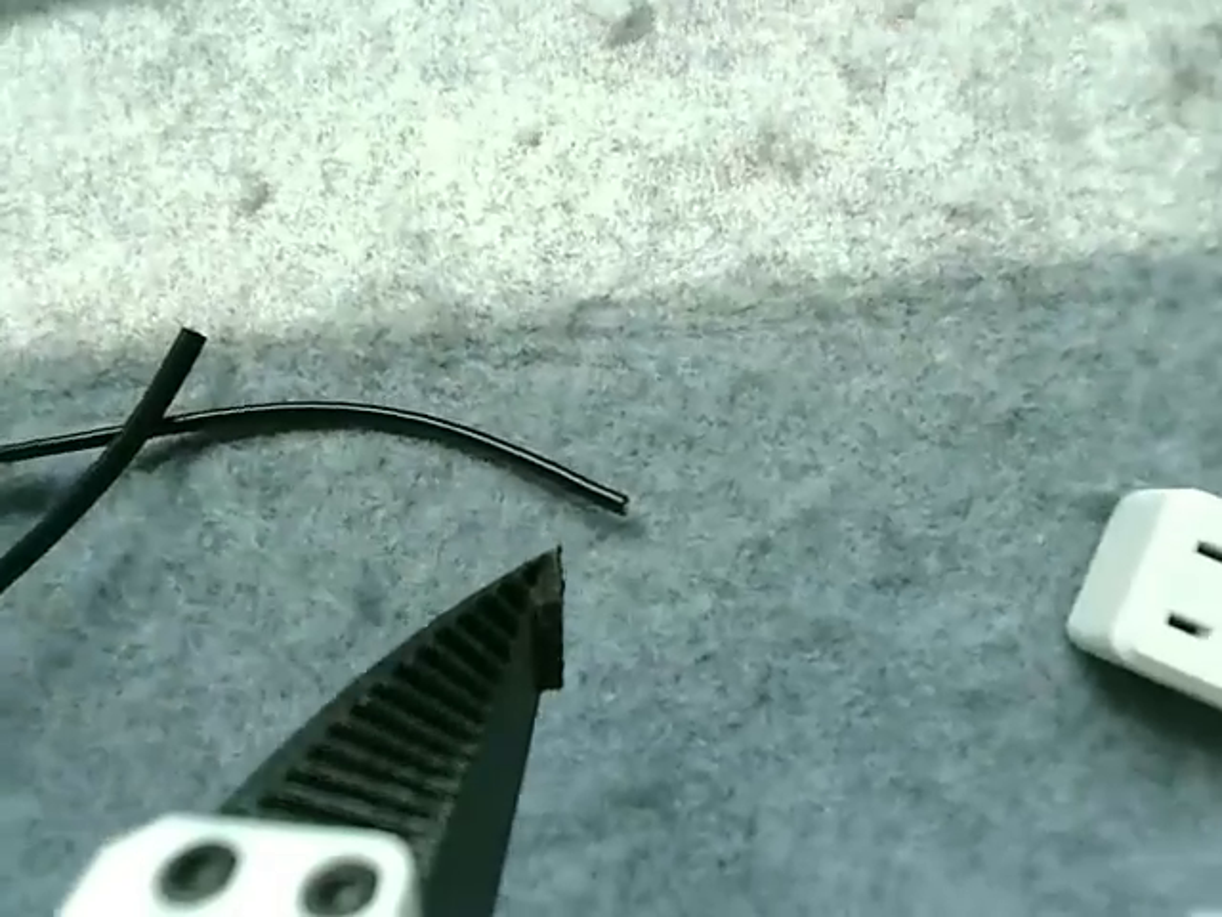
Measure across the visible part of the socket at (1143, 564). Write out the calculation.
True size ~ 2.9 cm
Edge pixels: (1143, 490), (1143, 675)
Size in the image = 675 - 490 = 185 px
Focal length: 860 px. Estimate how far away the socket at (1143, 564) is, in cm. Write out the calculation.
Depth = focal length * true size / size in the image = 860 * 2.9 / 185 = 13.5 cm
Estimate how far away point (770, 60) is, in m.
0.169
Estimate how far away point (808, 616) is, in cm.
15.5
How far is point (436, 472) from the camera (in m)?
0.168
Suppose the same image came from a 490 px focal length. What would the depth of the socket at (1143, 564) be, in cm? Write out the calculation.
Depth = focal length * true size / size in the image = 490 * 2.9 / 185 = 7.7 cm
